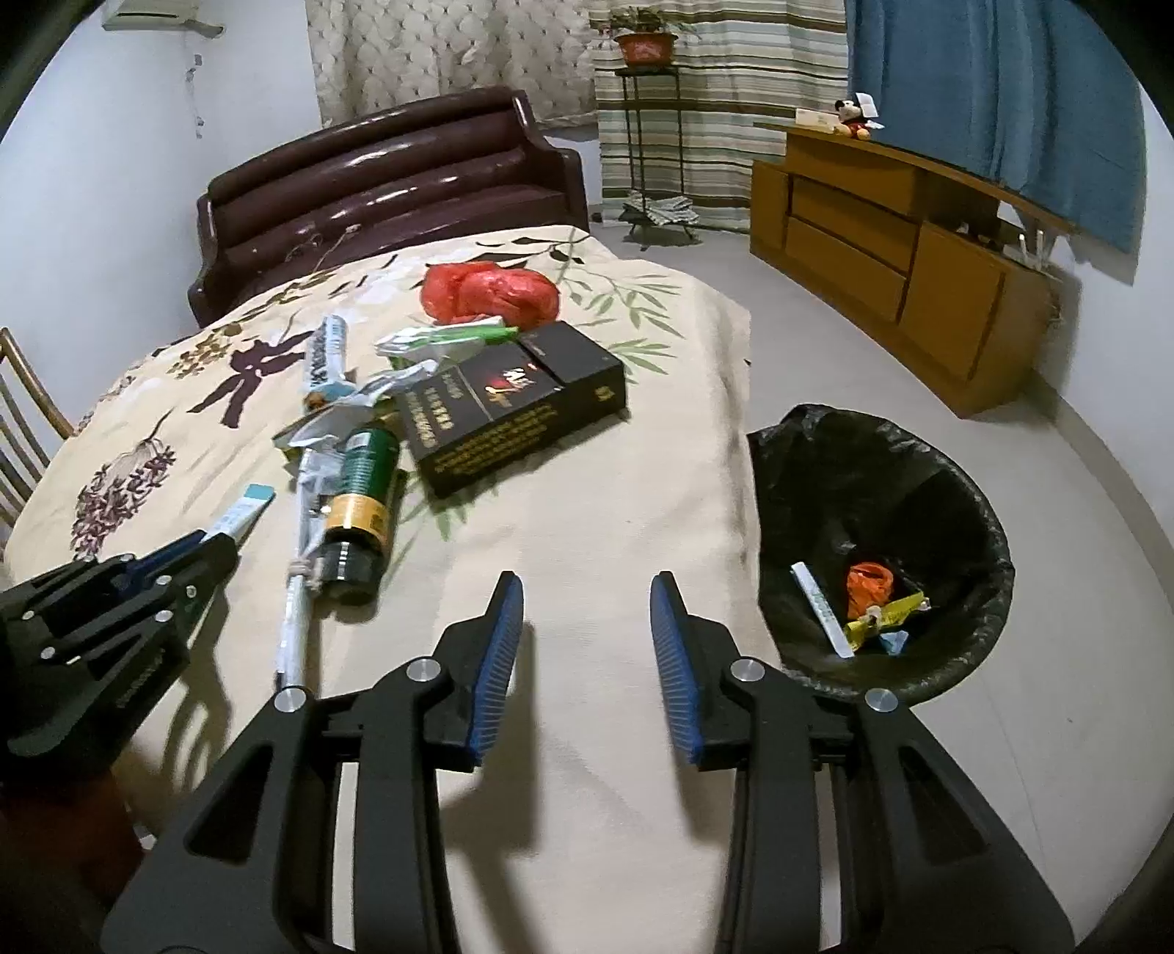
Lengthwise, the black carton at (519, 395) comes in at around 3 inches.
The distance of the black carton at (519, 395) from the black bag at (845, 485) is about 12 inches.
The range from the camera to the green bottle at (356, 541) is 5 inches.
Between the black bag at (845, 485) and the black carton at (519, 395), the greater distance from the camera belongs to the black bag.
